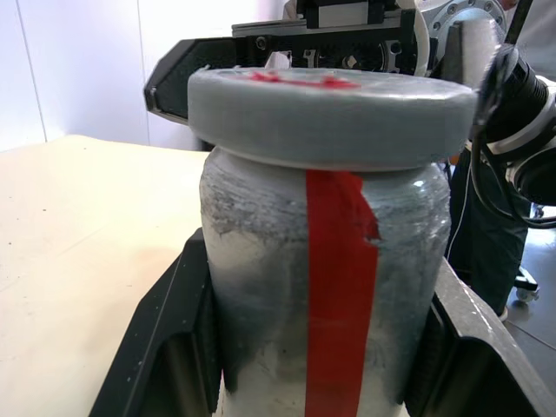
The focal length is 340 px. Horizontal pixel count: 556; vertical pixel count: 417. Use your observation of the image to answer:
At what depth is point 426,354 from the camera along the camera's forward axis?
0.210 ft

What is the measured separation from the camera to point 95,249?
35.2 centimetres

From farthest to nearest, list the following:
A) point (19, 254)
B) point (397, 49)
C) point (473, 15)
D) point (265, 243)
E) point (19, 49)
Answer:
point (19, 49) → point (19, 254) → point (473, 15) → point (397, 49) → point (265, 243)

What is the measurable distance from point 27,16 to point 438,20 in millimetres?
769

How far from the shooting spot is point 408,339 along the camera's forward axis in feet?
0.205

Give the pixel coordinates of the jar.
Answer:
(326, 295)

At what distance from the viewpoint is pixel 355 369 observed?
61 millimetres

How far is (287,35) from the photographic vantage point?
0.422 feet

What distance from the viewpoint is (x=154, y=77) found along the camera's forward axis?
10.7 centimetres

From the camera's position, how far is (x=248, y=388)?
2.70 inches

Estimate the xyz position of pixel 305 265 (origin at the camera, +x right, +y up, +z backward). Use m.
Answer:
(0.004, -0.009, -0.056)

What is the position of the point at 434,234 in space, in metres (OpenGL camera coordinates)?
(0.027, -0.004, -0.059)

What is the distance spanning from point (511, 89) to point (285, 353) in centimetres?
24.7

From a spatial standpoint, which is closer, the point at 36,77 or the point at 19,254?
the point at 19,254

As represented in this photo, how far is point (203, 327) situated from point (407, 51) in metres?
0.122

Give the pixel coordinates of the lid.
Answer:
[329, 116]

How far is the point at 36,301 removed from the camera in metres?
0.275

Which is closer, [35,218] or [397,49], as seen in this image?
[397,49]

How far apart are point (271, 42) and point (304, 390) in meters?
0.119
